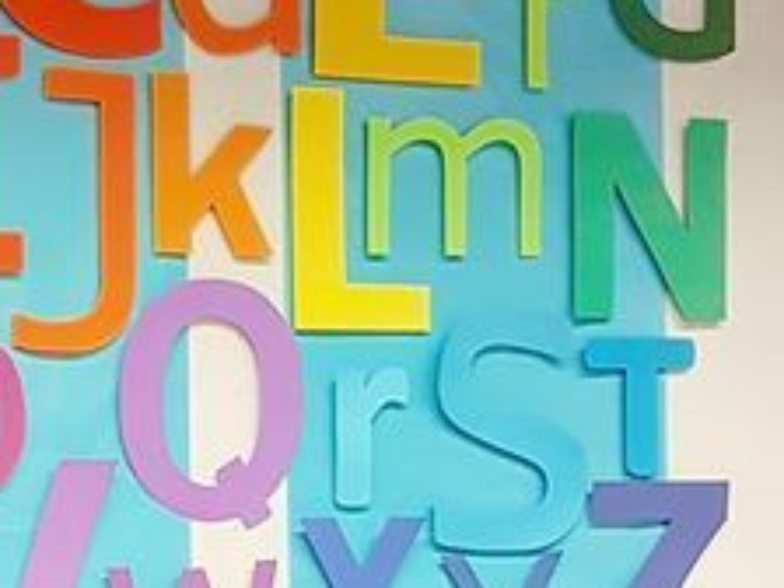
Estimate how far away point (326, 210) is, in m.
2.537
